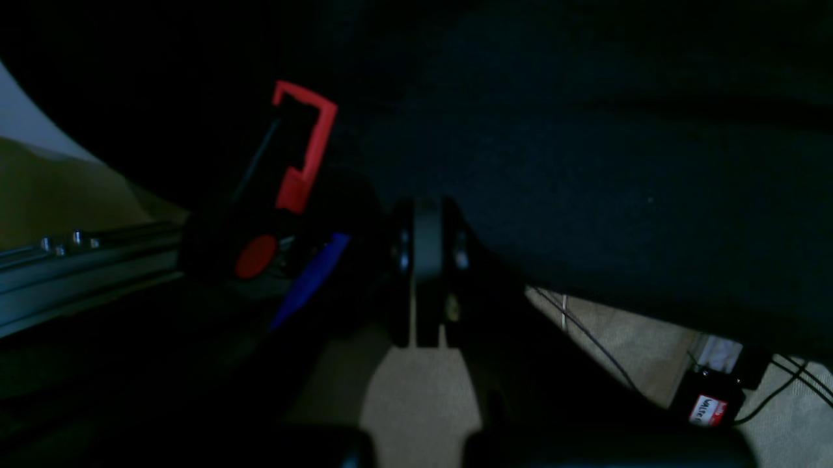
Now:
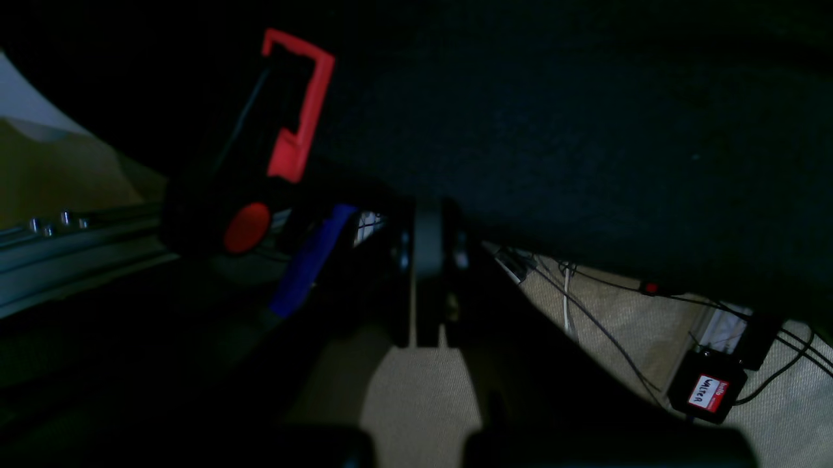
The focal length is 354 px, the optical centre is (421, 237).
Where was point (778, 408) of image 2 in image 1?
[777, 428]
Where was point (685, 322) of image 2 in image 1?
[683, 341]
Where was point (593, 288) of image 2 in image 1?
[590, 307]
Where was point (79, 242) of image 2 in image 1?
[90, 260]
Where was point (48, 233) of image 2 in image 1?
[60, 252]
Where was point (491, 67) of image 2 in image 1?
[473, 118]
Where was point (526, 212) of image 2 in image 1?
[506, 244]
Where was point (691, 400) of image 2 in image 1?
[691, 420]
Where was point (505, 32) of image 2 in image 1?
[484, 89]
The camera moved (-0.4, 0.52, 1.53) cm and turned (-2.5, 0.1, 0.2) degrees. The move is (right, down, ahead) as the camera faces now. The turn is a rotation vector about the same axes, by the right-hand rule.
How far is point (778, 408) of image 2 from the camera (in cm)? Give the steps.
Match in image 1: (777, 428)
Lens distortion: too large to triangulate
Depth by eye ≈ 72.7 cm
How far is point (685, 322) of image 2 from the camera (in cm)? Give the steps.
Match in image 1: (683, 341)
Lens distortion: small
With the camera's turn undone = (683, 341) rotated by (2.5, -0.1, -0.2) degrees = (679, 323)
Parallax in x = 679 - 685 = -6 px, too small to triangulate
Depth by eye ≈ 76.2 cm
